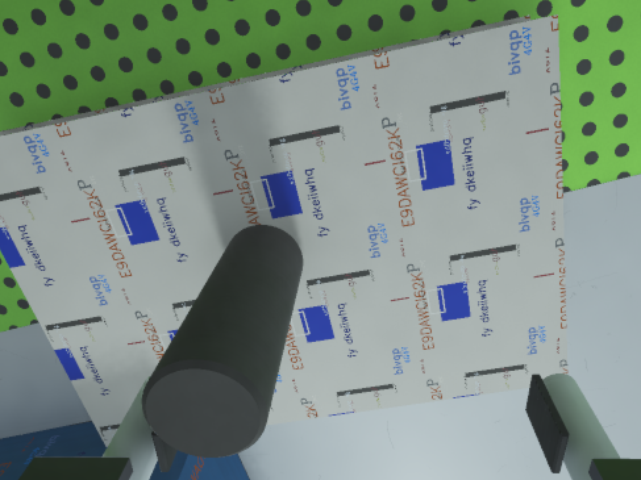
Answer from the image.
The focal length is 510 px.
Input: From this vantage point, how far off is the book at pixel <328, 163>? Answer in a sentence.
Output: Relative to the camera, the book at pixel <328, 163> sits at a depth of 167 mm.
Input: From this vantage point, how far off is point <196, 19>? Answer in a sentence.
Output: Relative to the camera, point <196, 19> sits at a depth of 180 mm.
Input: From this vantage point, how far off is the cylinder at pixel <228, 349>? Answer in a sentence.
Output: Relative to the camera, the cylinder at pixel <228, 349> sits at a depth of 110 mm.
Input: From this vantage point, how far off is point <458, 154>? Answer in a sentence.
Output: Relative to the camera, point <458, 154> sits at a depth of 163 mm.
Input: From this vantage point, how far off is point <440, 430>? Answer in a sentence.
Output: Relative to the camera, point <440, 430> sits at a depth of 243 mm.
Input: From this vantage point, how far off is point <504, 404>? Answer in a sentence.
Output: Relative to the camera, point <504, 404> sits at a depth of 234 mm.
